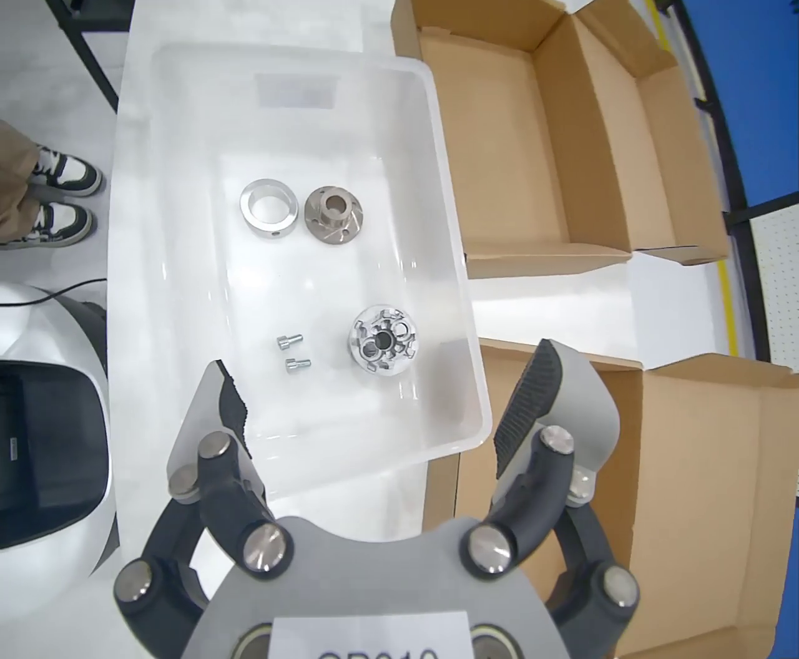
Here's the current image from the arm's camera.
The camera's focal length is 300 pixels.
Operator: The flanged hub located at (334, 214) width in inches? No need to be exact.
Robot: 2 inches
Operator: Determine the distance from the slotted hub located at (382, 339) to the flanged hub located at (334, 214). In inches, please. No need to be exact.
Robot: 5 inches
Operator: What's the camera's distance to the slotted hub located at (382, 339) in inches? No need to be exact.
Robot: 10 inches
